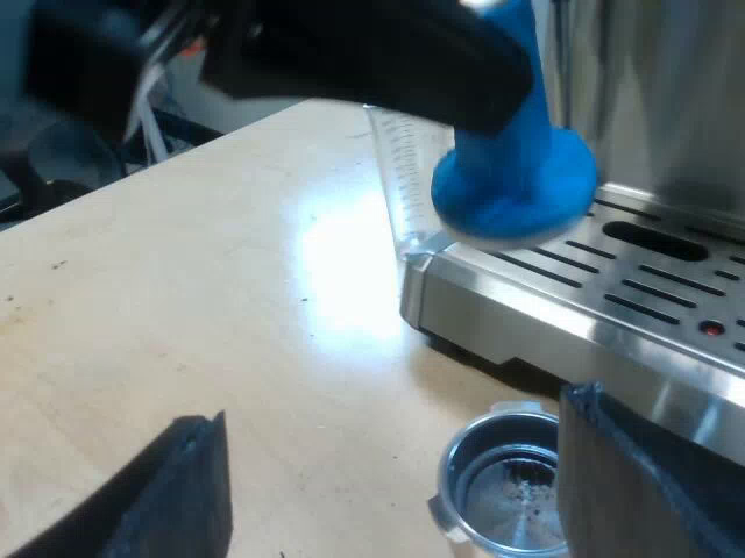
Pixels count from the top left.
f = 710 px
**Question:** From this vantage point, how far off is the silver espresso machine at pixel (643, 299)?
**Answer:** About 335 mm

